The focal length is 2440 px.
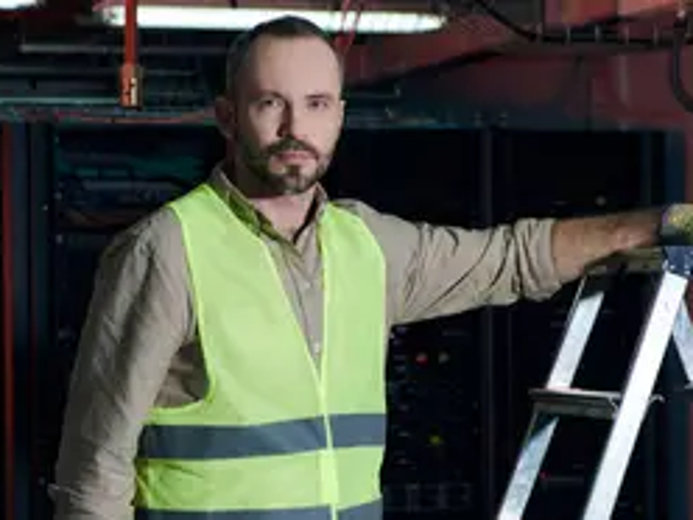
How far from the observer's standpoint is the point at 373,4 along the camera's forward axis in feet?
21.2

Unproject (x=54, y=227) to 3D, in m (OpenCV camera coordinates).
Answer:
(-0.82, -0.09, 6.83)

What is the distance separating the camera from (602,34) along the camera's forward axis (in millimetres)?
6499

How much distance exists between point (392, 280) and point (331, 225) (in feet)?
0.52

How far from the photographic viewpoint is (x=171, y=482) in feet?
9.70

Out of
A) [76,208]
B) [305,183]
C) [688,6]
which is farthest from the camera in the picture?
[76,208]

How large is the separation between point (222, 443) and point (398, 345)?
4.21 metres

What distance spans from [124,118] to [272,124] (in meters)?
4.05

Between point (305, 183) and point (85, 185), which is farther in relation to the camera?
point (85, 185)

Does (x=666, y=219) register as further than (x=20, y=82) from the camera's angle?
No

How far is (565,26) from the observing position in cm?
642

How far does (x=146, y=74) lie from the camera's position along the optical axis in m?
7.67

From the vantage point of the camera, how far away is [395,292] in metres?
3.22

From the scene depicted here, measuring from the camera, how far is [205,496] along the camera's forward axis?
2.95m

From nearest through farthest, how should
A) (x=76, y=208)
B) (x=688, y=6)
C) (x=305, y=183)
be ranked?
(x=305, y=183) < (x=688, y=6) < (x=76, y=208)

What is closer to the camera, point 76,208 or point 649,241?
point 649,241

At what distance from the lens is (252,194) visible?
9.91 ft

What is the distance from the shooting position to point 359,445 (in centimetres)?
307

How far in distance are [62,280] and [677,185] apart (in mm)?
1866

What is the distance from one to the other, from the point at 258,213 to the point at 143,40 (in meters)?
4.68

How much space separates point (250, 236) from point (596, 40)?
3.58 metres

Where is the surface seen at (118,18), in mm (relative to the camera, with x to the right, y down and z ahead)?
(-577, -614, 6178)

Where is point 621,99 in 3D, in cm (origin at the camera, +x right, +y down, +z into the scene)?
(86, -50, 770)
